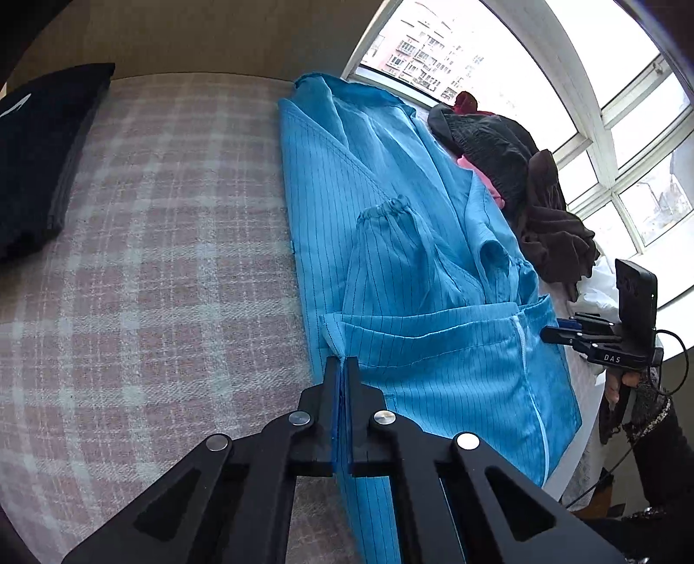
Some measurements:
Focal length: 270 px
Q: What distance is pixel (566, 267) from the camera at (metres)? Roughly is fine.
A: It's 0.34 m away.
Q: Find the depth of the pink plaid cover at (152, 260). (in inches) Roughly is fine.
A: 5 in, roughly.
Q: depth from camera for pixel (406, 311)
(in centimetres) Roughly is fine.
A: I'd estimate 15 cm.
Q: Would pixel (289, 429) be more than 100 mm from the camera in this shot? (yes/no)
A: no
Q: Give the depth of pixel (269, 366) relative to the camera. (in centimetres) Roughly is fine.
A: Estimated at 13 cm.
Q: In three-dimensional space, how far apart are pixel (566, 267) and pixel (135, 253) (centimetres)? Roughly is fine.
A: Roughly 55 cm.
